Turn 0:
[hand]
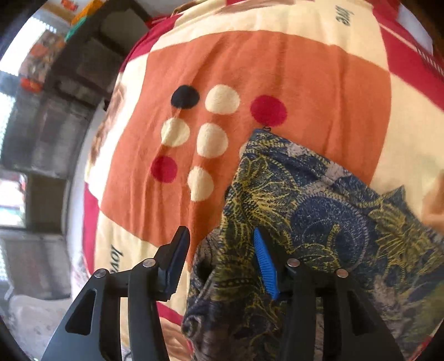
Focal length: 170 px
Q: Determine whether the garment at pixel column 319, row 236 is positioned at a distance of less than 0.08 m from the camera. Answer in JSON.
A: {"value": false}
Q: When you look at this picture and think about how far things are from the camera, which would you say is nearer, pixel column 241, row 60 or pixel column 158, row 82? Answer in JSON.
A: {"value": "pixel column 241, row 60"}
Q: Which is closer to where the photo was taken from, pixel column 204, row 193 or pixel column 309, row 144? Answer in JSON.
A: {"value": "pixel column 309, row 144"}
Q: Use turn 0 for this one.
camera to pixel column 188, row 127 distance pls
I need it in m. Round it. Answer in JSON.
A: {"value_m": 0.15}
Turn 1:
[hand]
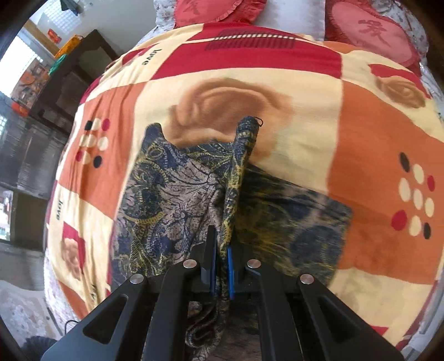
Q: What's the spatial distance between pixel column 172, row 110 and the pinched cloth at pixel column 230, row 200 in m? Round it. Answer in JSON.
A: {"value_m": 0.17}
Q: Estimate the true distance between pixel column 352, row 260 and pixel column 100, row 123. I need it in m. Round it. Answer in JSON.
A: {"value_m": 0.49}
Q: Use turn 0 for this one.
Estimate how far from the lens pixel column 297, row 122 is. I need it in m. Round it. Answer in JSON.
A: {"value_m": 0.12}
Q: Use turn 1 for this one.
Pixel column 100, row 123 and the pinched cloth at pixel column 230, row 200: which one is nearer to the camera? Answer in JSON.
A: {"value": "pinched cloth at pixel column 230, row 200"}
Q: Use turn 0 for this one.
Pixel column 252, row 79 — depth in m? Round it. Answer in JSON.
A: {"value_m": 0.13}
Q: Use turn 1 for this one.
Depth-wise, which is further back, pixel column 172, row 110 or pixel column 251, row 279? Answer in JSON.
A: {"value": "pixel column 172, row 110"}
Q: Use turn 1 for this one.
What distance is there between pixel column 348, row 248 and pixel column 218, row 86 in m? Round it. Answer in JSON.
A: {"value_m": 0.24}
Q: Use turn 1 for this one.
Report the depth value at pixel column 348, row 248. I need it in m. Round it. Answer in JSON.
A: {"value_m": 0.14}
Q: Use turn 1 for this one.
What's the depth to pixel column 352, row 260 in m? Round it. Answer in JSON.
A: {"value_m": 0.14}
